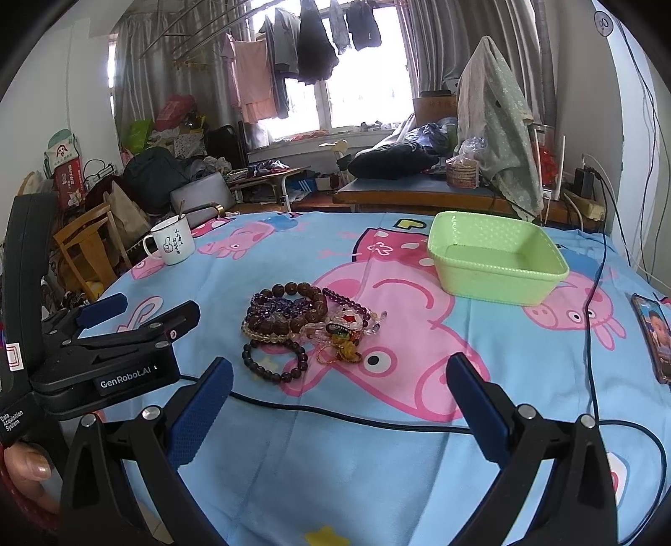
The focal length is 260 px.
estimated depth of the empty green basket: 23.5 centimeters
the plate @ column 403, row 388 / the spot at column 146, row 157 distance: not in view
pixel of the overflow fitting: not in this picture
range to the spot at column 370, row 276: 32.8 centimeters
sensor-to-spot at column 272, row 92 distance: 129.0 centimeters
